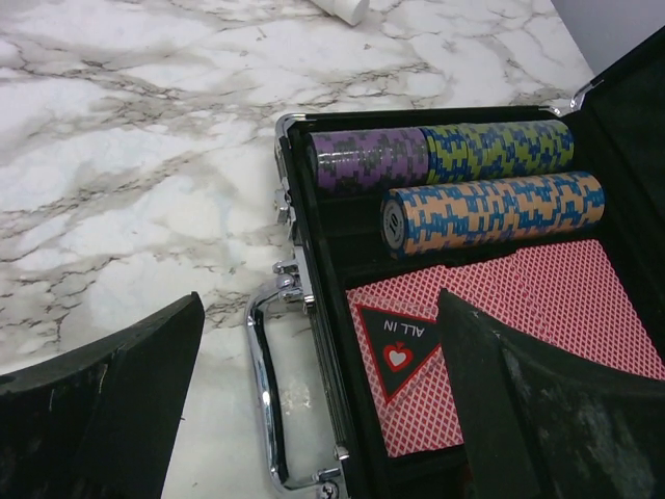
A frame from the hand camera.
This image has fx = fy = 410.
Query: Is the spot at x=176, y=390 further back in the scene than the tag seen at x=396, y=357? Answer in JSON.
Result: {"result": false}
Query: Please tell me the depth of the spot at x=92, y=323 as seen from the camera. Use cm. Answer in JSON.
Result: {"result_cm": 20.6}
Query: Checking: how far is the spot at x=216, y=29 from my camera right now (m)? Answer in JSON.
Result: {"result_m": 0.316}
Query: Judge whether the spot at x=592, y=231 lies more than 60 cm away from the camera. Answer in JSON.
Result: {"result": false}
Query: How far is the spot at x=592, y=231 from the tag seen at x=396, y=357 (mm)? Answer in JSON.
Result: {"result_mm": 158}
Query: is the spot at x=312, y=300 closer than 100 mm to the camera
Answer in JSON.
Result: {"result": false}
